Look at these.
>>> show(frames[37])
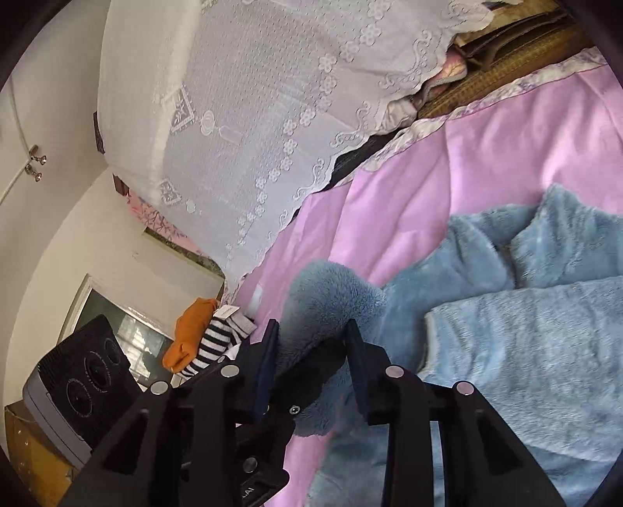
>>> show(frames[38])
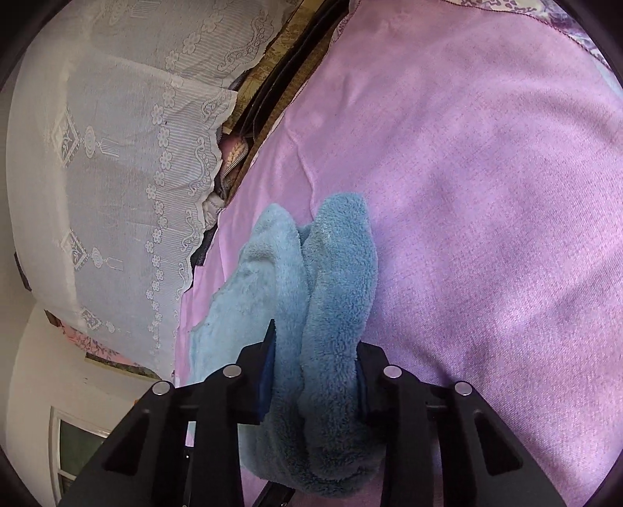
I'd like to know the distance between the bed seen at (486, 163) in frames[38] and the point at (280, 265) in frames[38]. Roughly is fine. 119 millimetres.
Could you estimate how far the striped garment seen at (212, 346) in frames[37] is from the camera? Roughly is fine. 527 millimetres.
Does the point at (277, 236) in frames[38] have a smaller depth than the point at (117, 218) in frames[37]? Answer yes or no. Yes.
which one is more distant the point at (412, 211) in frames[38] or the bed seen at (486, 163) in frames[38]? The point at (412, 211) in frames[38].
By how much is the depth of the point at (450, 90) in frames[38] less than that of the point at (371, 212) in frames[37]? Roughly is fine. 318 millimetres.
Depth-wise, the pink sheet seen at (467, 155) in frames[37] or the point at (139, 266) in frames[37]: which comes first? The pink sheet seen at (467, 155) in frames[37].
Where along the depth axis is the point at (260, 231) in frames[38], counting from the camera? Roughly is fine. 186 millimetres.
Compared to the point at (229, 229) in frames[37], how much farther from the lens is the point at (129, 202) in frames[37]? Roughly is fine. 438 millimetres.
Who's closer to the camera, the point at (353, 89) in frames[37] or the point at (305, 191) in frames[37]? The point at (353, 89) in frames[37].
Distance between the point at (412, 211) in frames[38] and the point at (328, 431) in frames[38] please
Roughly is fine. 108 millimetres.
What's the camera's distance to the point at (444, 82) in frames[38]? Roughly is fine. 100 millimetres.
